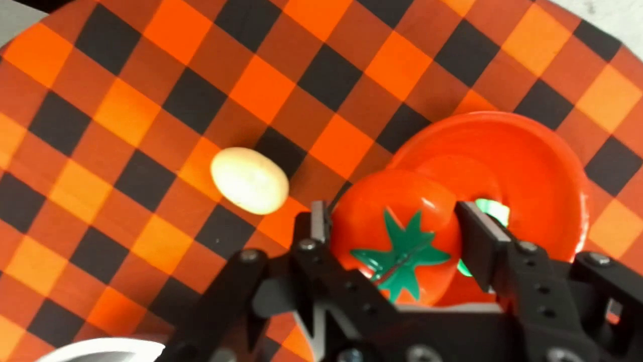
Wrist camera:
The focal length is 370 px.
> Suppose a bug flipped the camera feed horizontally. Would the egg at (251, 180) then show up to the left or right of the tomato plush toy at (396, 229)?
right
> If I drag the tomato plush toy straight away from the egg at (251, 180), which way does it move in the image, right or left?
right
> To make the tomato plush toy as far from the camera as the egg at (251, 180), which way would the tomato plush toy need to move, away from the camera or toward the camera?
away from the camera
